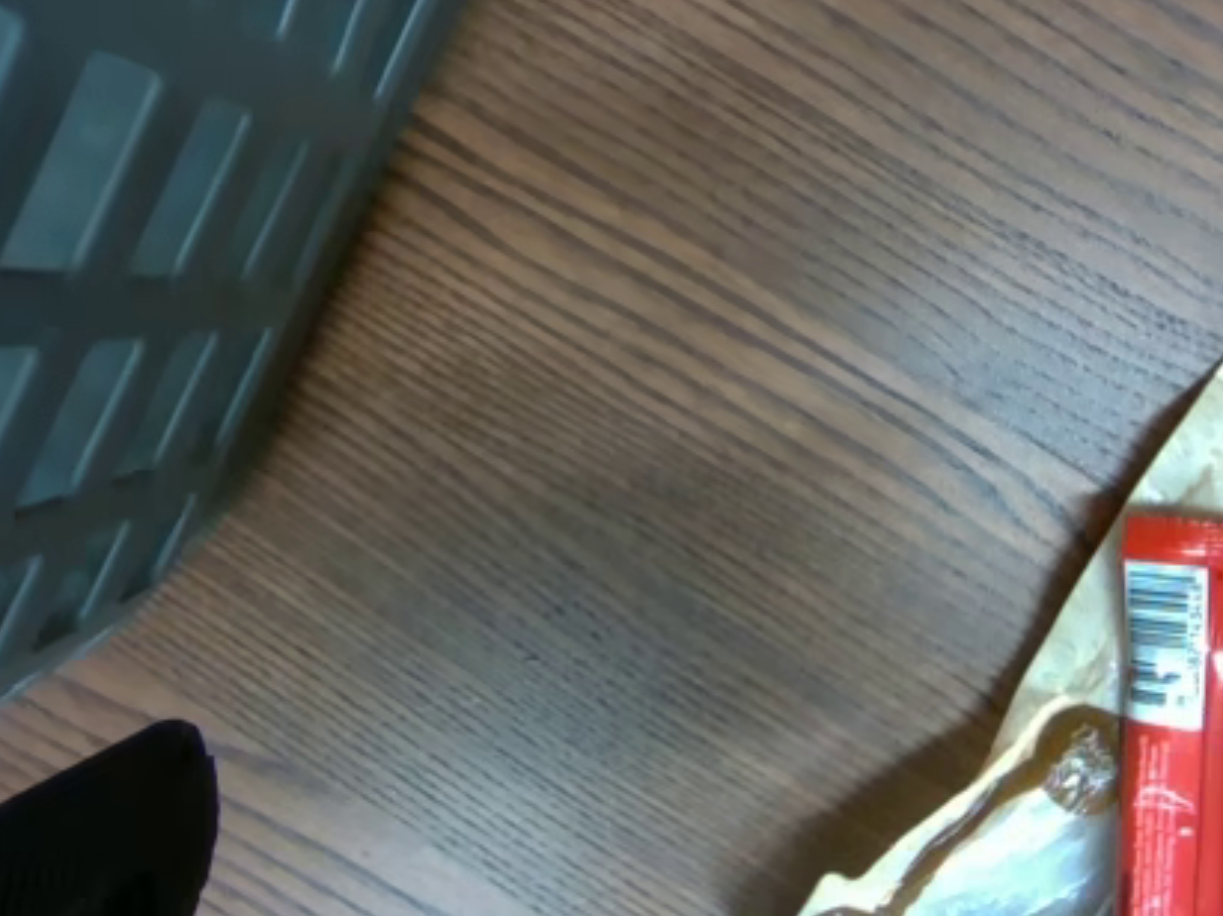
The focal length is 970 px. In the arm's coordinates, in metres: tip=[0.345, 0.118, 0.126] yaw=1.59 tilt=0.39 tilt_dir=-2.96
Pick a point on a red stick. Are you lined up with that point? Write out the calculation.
Red stick: at (1176, 703)
Spot straight below the gripper: (744, 542)
Error right in the image ≈ 0.090 m
Error up in the image ≈ -0.027 m
Image right, in the arm's axes = (cos(yaw), sin(yaw)) = (cos(1.59), sin(1.59)) = (-0.019, 1.000)
Image up, in the arm's axes = (-sin(yaw), cos(yaw)) = (-1.000, -0.019)
Move = error right × image right + error up × image up = 0.090 × (-0.019, 1.000) + (-0.027) × (-1.000, -0.019) = (0.025, 0.091) m
Target = tip + move = (0.345, 0.118) + (0.025, 0.091) = (0.370, 0.209) m
Length of the move = √(0.025² + 0.091²) = 0.094 m
Lined up (within 0.02 m)? 0.094 ≥ 0.02, so no
